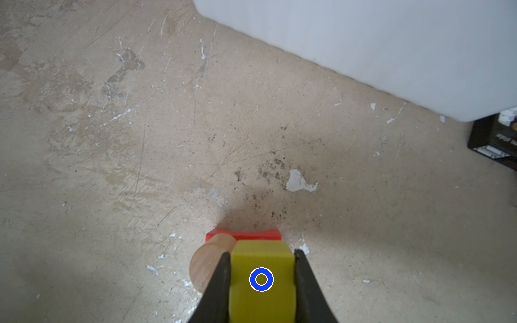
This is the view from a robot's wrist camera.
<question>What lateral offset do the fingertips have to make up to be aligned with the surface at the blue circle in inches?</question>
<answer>From here, 0.1 inches right.</answer>
